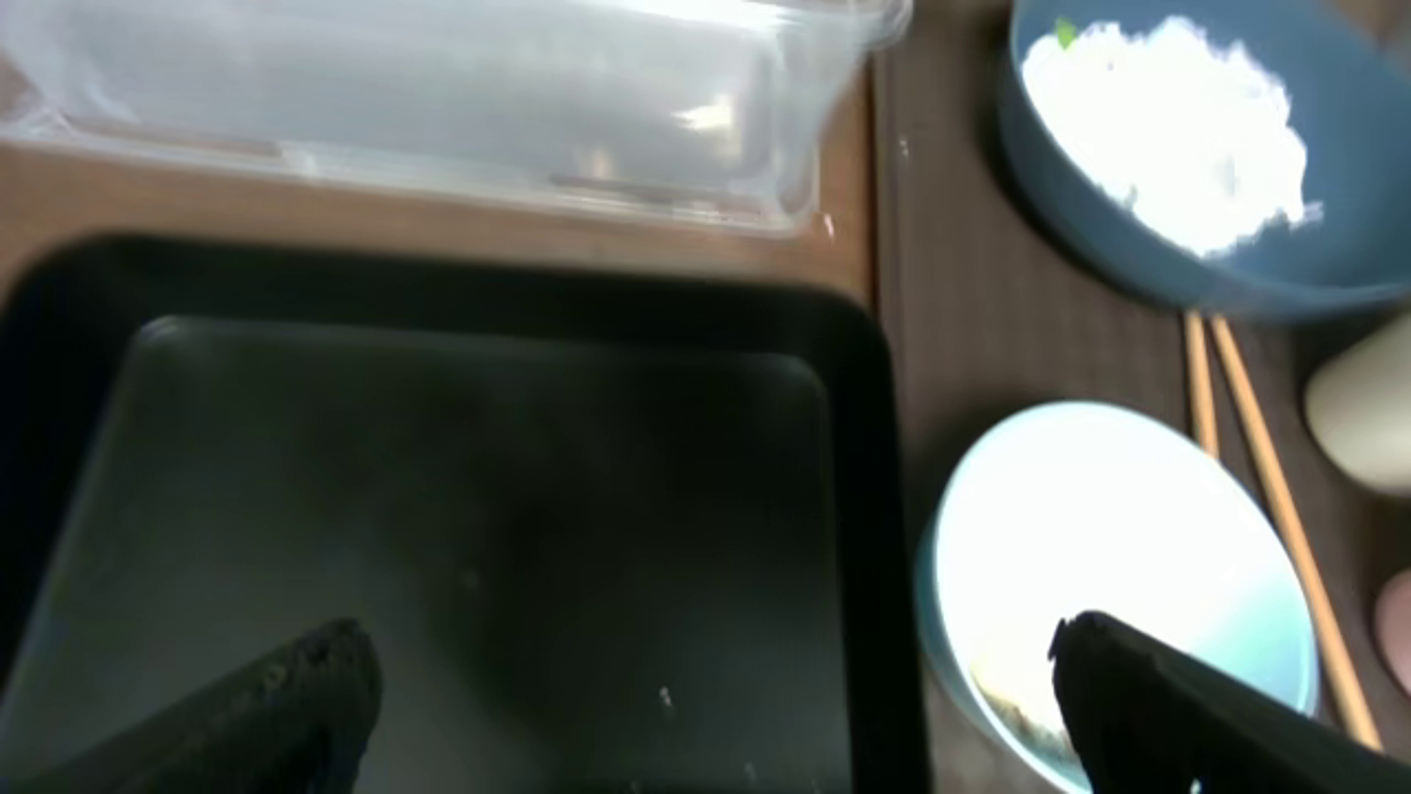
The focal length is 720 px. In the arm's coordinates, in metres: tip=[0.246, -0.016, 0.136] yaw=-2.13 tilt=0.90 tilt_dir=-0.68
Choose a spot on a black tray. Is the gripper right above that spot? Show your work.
Black tray: at (541, 466)
Spot straight below the gripper: (633, 696)
Offset right in the image ≈ -0.035 m
Offset up in the image ≈ 0.073 m
Image right, in the arm's axes = (cos(yaw), sin(yaw)) = (cos(-2.13), sin(-2.13)) = (-0.531, -0.848)
Image up, in the arm's axes = (-sin(yaw), cos(yaw)) = (0.848, -0.531)
Move = offset right × image right + offset up × image up = -0.035 × (-0.531, -0.848) + 0.073 × (0.848, -0.531) = (0.080, -0.009) m
New position = tip + move = (0.246, -0.016) + (0.080, -0.009) = (0.326, -0.025) m
Distance to move = √(0.080² + (-0.009)²) = 0.081 m
Lined up (within 0.02 m)? 0.081 ≥ 0.02, so no
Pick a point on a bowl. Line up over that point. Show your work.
Bowl: at (1094, 519)
Spot straight below the gripper: (633, 696)
Offset right in the image ≈ 0.168 m
Offset up in the image ≈ 0.063 m
Image right, in the arm's axes = (cos(yaw), sin(yaw)) = (cos(-2.13), sin(-2.13)) = (-0.531, -0.848)
Image up, in the arm's axes = (-sin(yaw), cos(yaw)) = (0.848, -0.531)
Move = offset right × image right + offset up × image up = 0.168 × (-0.531, -0.848) + 0.063 × (0.848, -0.531) = (-0.036, -0.176) m
New position = tip + move = (0.246, -0.016) + (-0.036, -0.176) = (0.210, -0.192) m
Distance to move = √((-0.036)² + (-0.176)²) = 0.180 m
Lined up to begin with (within 0.02 m)? 0.180 ≥ 0.02, so no
